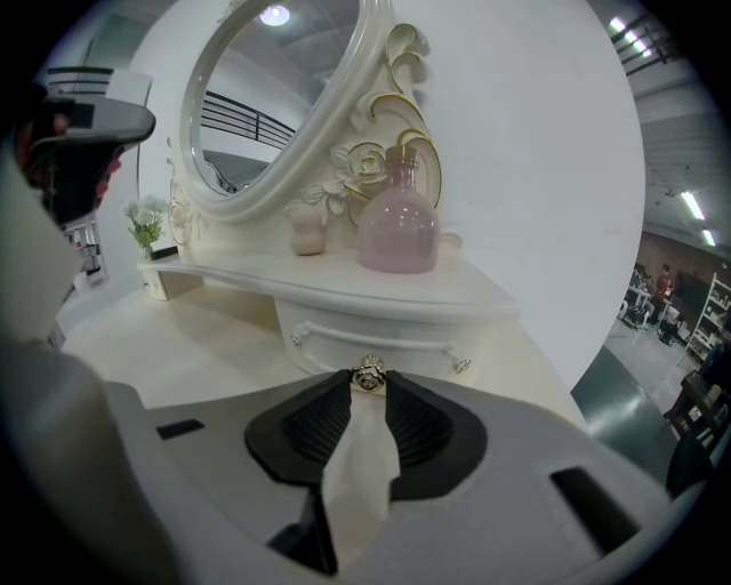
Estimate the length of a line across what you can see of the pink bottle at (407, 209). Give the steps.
Real span ≈ 5.9 cm
Endpoints: (364, 209), (433, 209)
Span in the image = 433 − 364 = 69 px
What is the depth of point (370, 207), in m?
0.142
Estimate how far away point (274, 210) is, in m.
0.226
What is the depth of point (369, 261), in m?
0.145
